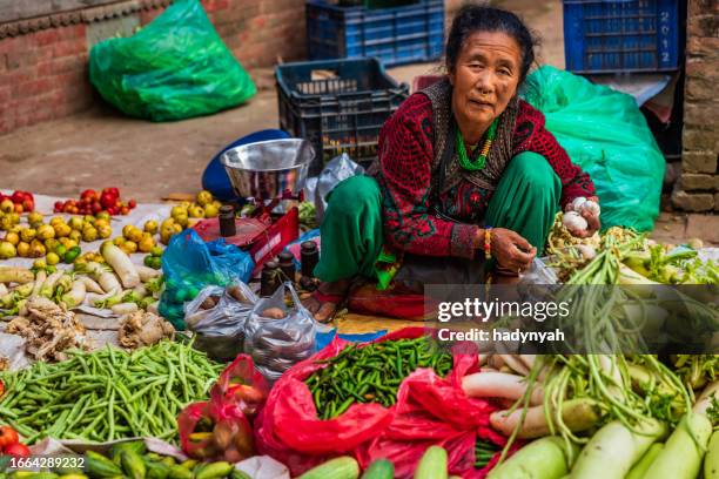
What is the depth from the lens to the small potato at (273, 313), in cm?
367.4
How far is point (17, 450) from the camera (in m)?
2.924
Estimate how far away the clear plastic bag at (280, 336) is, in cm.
357.2
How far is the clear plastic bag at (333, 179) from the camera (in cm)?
507.8
